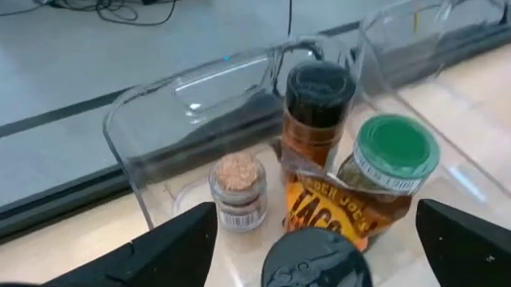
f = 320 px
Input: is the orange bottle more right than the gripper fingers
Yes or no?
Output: Yes.
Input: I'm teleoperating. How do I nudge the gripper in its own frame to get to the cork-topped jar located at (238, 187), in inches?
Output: Left 1.6 inches, down 1.5 inches, forward 3.8 inches.
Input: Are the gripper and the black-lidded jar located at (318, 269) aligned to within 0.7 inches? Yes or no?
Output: No.
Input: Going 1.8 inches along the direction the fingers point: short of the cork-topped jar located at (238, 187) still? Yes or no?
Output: Yes.
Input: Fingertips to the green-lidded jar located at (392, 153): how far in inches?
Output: About 3.0 inches.
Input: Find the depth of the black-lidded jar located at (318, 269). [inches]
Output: About 5.0 inches.
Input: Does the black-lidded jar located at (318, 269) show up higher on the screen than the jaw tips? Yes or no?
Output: No.
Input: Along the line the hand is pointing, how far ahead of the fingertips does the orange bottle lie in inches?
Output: About 3.9 inches.
